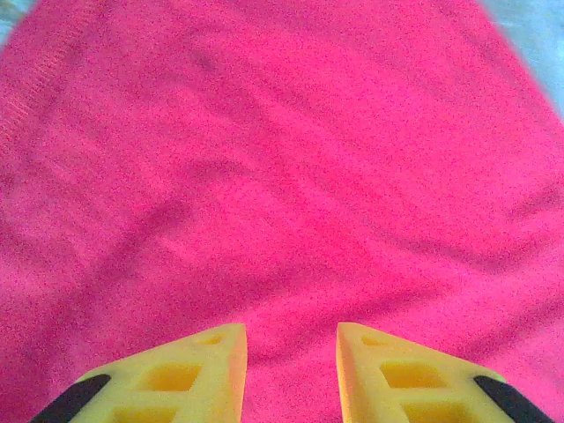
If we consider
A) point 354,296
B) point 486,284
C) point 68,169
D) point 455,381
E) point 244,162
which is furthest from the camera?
point 486,284

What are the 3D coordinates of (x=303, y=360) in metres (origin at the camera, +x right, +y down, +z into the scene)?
(0.010, 0.090, 0.209)

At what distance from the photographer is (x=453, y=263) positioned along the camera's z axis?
0.833ft

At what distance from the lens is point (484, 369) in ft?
0.214

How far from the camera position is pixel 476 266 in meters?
0.265

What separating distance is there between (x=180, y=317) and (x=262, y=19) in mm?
161

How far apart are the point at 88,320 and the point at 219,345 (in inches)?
4.58

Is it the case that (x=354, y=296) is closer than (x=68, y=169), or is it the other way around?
(x=68, y=169)

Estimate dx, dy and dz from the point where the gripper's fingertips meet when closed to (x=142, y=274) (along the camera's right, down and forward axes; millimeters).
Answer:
(-71, -5, 75)

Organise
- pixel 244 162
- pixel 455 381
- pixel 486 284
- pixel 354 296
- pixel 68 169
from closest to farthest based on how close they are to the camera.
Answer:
pixel 455 381 → pixel 68 169 → pixel 244 162 → pixel 354 296 → pixel 486 284

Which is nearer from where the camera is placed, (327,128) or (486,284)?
(327,128)

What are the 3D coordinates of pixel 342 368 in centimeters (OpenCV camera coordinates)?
(1.4, 3.9, 8.5)

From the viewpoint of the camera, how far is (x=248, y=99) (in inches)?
7.15

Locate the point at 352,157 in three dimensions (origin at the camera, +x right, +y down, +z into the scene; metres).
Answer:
(0.041, -0.033, 0.211)

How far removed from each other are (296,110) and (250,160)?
3.9cm

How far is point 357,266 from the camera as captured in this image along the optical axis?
21.9 cm

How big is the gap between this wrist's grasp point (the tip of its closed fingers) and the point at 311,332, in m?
0.123

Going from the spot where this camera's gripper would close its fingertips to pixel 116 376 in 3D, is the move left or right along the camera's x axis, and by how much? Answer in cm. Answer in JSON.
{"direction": "left", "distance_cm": 3.2}

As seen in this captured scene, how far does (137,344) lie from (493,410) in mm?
161

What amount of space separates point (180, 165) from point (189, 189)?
0.012 meters

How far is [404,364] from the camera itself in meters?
0.070

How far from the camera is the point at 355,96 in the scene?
0.208 metres

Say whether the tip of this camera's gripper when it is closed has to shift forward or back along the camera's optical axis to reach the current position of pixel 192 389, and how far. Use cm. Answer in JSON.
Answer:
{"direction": "back", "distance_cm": 3.4}

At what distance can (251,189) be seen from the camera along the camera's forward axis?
0.186 metres

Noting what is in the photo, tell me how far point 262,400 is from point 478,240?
194 mm

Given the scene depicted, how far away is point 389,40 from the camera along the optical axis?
0.215m
